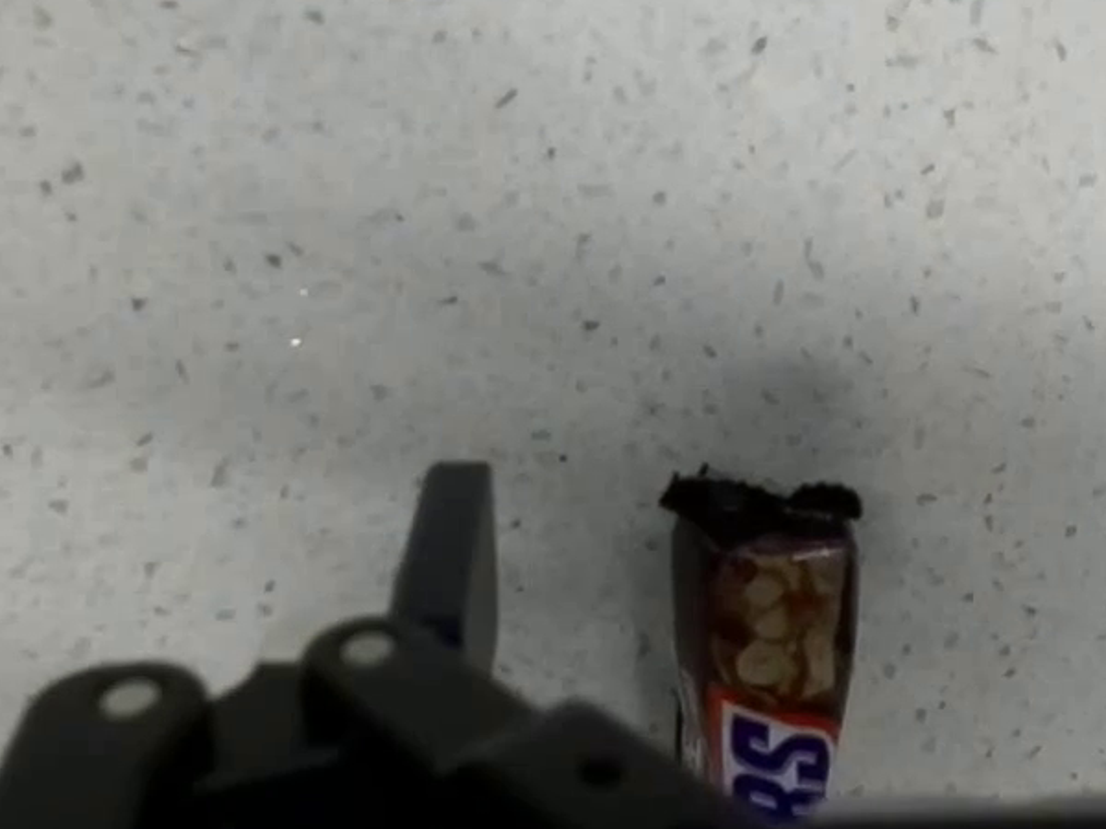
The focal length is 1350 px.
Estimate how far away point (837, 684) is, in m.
0.225
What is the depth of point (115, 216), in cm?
20.1
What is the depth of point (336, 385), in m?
0.216
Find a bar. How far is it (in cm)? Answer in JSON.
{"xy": [773, 629], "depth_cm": 21.8}
